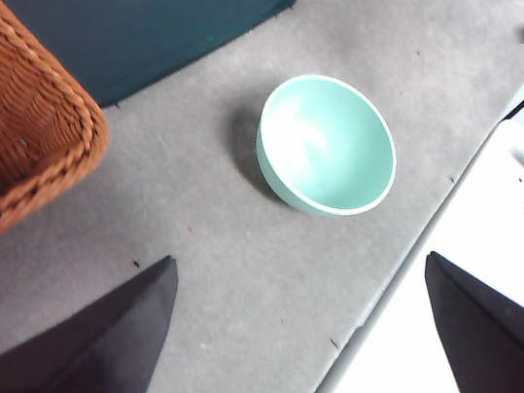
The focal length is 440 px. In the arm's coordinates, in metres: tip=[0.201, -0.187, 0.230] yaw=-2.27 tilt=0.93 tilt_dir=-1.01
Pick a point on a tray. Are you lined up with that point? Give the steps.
Tray: at (131, 0)
Where the gripper would land if it went straight down: (187, 352)
Offset right in the picture ≈ -0.083 m
Offset up in the picture ≈ 0.273 m
Picture right, in the arm's axes = (cos(yaw), sin(yaw)) = (cos(-2.27), sin(-2.27)) = (-0.644, -0.765)
Picture up, in the arm's axes = (-sin(yaw), cos(yaw)) = (0.765, -0.644)
Move = offset right × picture right + offset up × picture up = -0.083 × (-0.644, -0.765) + 0.273 × (0.765, -0.644) = (0.262, -0.112) m
New position = tip + move = (0.201, -0.187) + (0.262, -0.112) = (0.463, -0.299) m
Distance to move = √(0.262² + (-0.112)²) = 0.285 m
Lined up (within 0.02 m)? 0.285 ≥ 0.02, so no
